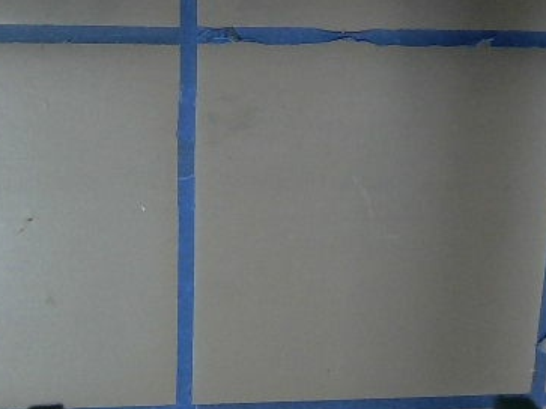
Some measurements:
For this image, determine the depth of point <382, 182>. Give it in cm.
44.3 cm

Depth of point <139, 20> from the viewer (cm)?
39.5 cm

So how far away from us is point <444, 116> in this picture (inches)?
17.3 in

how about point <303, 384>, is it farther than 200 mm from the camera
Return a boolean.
true

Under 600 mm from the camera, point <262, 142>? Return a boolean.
true

